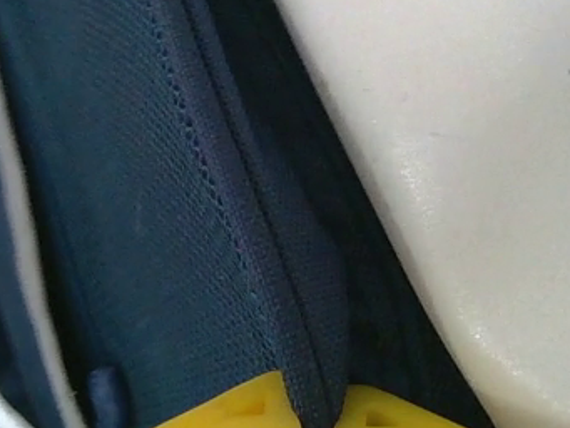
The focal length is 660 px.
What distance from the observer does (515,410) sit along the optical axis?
9.2 centimetres

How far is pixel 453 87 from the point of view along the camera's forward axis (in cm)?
9.3

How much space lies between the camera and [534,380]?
0.293ft

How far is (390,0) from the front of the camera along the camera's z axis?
9.8 cm

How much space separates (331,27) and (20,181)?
0.122 meters

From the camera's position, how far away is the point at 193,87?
101 millimetres

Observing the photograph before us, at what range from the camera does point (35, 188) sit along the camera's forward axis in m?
0.190

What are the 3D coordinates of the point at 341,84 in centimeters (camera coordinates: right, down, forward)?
(0.9, -2.1, 10.3)

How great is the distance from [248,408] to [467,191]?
1.66 inches

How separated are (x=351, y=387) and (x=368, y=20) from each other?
0.054 meters

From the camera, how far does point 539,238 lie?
87 millimetres

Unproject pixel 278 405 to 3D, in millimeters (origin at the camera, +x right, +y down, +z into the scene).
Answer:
(-1, 23, 83)

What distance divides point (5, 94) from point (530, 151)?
162 millimetres

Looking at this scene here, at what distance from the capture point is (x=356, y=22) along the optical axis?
0.101 m

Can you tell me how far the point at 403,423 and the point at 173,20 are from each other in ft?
0.226

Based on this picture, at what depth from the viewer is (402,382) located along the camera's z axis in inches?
4.08

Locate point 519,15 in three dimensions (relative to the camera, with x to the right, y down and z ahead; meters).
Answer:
(0.032, -0.027, 0.085)
